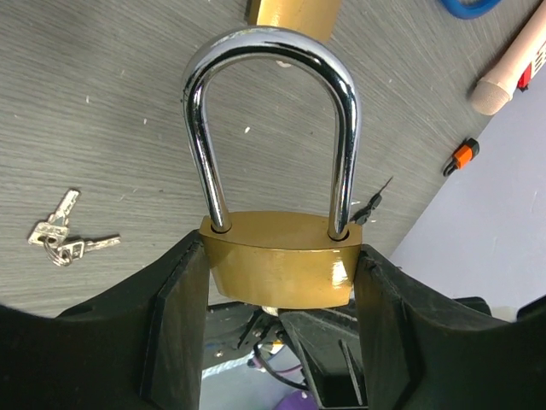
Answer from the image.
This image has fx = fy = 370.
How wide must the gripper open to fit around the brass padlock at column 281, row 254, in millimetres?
Around 46 millimetres across.

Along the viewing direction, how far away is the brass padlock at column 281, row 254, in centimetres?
That's 12.0 centimetres.

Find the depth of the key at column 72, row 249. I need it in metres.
Roughly 0.235 metres from the viewpoint.

